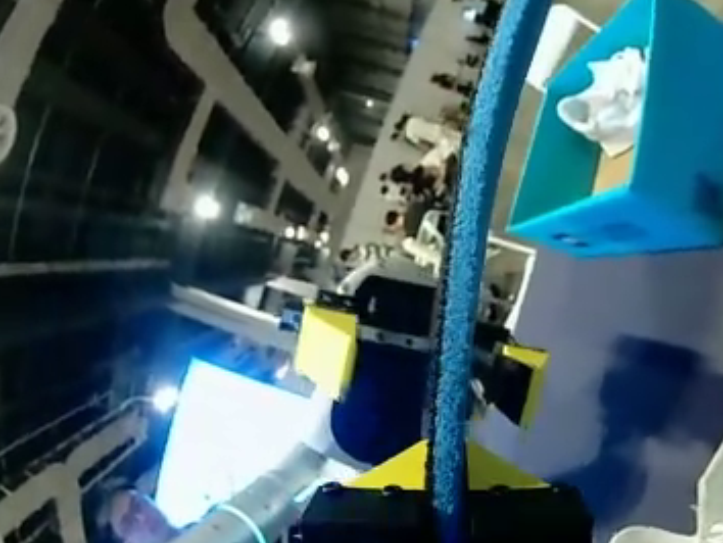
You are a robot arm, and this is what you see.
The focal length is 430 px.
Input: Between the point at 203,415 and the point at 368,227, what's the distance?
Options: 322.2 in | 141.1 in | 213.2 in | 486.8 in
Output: 213.2 in
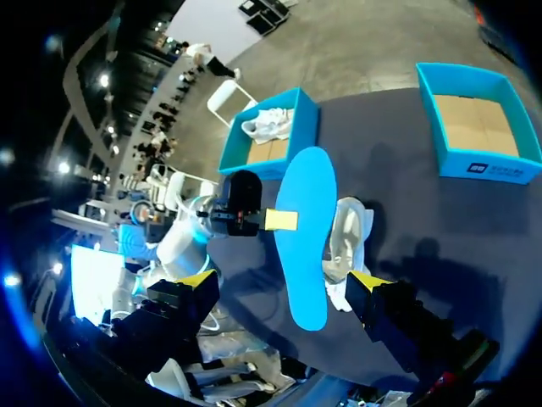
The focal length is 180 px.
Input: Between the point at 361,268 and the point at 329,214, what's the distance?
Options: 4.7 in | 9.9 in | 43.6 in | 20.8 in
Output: 9.9 in
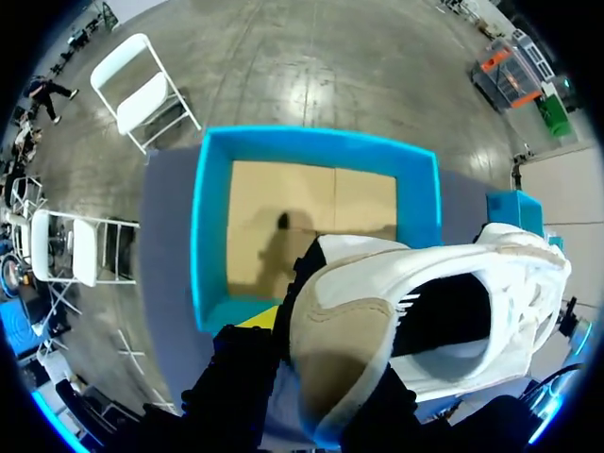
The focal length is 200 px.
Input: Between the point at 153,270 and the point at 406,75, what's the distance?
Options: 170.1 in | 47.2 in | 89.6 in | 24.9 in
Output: 89.6 in
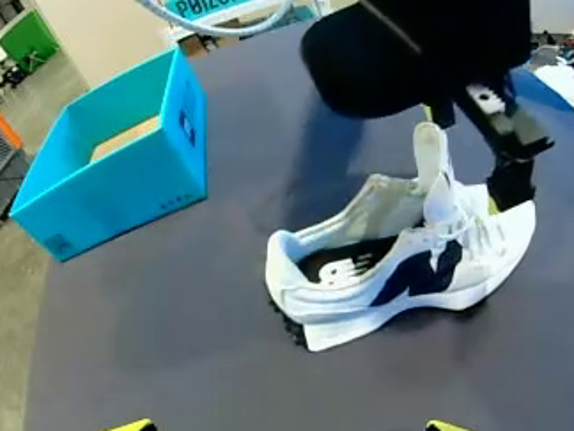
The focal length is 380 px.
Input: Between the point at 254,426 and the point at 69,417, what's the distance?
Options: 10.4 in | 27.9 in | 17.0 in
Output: 10.4 in
